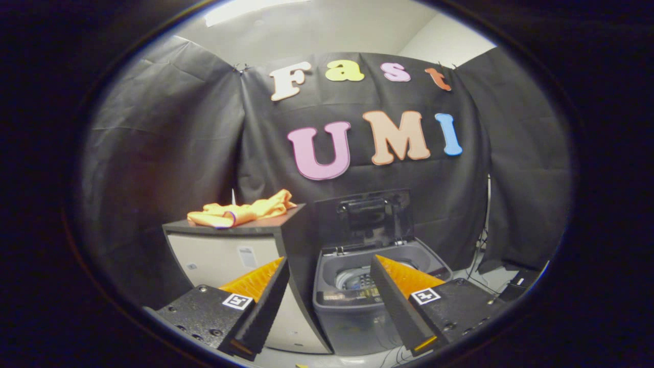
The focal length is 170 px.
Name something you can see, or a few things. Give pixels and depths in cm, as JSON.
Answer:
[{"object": "washing machine", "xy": [357, 301], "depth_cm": 31.0}, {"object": "orange clothes", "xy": [242, 210], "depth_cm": 31.1}, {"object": "dark desk", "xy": [255, 228], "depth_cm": 26.9}]

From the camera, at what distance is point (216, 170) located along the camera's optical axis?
669 millimetres

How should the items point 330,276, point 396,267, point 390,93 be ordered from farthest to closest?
point 390,93, point 330,276, point 396,267

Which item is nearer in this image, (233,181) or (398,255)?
(398,255)

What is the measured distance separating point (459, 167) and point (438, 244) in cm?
57.0

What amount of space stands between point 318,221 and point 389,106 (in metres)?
0.793

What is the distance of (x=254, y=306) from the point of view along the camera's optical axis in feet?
0.193

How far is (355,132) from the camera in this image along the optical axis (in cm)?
80.0

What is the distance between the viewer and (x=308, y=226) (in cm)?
52.7

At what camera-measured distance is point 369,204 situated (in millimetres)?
605

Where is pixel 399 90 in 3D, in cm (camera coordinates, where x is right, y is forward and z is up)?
(41.8, 78.9, 70.7)

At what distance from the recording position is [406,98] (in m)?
0.795

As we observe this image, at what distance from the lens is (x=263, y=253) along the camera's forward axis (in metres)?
0.275

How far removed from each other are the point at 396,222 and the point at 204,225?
0.623 m

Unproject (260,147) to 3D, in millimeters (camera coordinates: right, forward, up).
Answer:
(-366, 781, 255)

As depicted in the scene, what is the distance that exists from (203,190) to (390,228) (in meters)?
0.836

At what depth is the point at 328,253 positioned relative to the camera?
577 millimetres

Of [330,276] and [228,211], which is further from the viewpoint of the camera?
[330,276]
